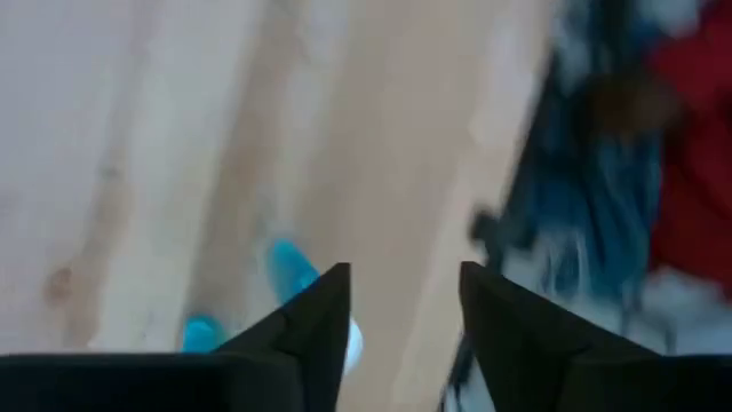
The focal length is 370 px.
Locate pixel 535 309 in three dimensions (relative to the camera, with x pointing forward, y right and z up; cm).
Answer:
(7.3, 3.3, -2.0)

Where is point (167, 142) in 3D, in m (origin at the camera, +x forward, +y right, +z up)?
(0.181, -0.099, 0.033)

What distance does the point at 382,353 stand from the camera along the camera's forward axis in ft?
0.824

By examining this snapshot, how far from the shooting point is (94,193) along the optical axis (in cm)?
17.2

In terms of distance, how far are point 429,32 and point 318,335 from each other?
210 mm

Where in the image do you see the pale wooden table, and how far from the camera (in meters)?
[170, 137], 0.181 meters

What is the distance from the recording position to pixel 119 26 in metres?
0.165

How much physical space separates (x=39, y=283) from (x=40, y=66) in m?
0.097

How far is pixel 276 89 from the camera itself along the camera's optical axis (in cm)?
19.6

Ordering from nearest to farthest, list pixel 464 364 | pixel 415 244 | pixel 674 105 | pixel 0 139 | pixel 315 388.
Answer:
pixel 315 388, pixel 0 139, pixel 415 244, pixel 464 364, pixel 674 105

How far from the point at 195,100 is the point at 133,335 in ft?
0.409

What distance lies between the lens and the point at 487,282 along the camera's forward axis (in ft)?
0.292

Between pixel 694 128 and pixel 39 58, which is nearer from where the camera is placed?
pixel 39 58

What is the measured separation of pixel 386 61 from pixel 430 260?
0.131 m

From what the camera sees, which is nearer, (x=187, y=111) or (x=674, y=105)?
(x=187, y=111)

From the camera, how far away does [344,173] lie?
22.0 centimetres

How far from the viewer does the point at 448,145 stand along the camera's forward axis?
0.245 m

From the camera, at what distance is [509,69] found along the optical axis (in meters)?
0.252
